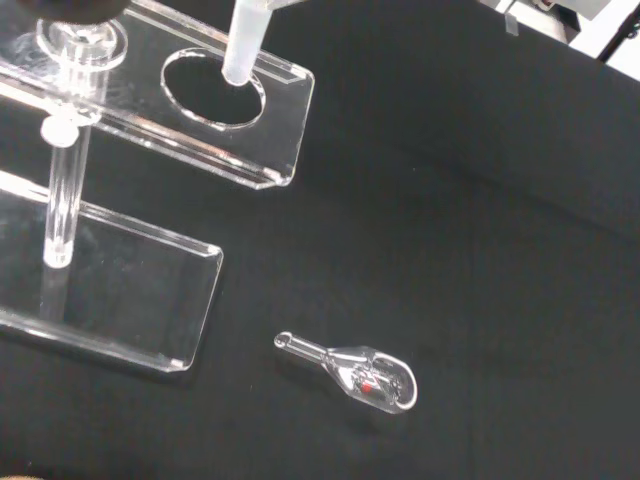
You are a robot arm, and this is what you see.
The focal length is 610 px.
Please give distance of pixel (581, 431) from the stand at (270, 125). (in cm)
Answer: A string stretched from pixel (581, 431) to the stand at (270, 125) would measure 38.5 cm.
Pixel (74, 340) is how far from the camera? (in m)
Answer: The distance between the lens and pixel (74, 340) is 0.374 m.
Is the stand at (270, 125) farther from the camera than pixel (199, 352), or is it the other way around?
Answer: Of the stand at (270, 125) and pixel (199, 352), the one farther from the camera is pixel (199, 352).
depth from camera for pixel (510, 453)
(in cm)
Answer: Looking through the camera, pixel (510, 453) is about 46.0 cm away.
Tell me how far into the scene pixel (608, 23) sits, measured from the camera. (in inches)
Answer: In camera coordinates, pixel (608, 23) has a depth of 44.5 in.
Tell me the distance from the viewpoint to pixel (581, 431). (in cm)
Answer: Pixel (581, 431) is at a depth of 49.9 cm.
